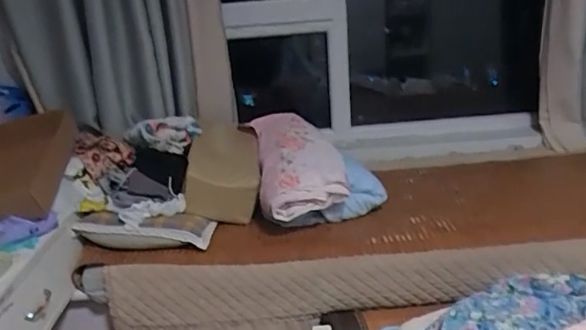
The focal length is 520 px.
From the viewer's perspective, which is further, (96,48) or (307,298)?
(96,48)

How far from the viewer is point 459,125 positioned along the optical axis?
206.0 cm

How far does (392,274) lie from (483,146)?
0.812m

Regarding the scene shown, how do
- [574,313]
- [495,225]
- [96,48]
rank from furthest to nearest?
1. [96,48]
2. [495,225]
3. [574,313]

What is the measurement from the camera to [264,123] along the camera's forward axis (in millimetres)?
1759

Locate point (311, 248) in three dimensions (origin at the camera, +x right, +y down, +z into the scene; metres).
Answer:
(0.050, 0.220, 1.364)

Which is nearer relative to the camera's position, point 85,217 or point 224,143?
point 85,217

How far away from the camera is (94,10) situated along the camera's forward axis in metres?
1.747

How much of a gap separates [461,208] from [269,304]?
60.0 cm

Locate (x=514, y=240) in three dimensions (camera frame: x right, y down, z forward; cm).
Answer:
(57.8, 19.6, 135.4)

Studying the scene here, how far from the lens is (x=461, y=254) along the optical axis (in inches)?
50.55

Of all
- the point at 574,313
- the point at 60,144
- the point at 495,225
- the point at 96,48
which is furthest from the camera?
the point at 96,48

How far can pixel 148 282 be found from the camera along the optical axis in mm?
1317

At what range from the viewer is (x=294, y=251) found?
1.377m

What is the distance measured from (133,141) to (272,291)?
0.618 metres

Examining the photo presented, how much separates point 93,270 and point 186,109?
727 mm

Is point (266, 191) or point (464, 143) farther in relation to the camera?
point (464, 143)

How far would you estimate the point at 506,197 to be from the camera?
1.483 meters

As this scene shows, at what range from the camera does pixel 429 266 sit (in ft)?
4.236

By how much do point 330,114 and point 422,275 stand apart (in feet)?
3.734

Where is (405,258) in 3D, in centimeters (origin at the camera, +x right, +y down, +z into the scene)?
(27.9, 23.3, 129.1)

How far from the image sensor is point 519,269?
1297 mm

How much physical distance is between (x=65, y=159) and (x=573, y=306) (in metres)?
1.381
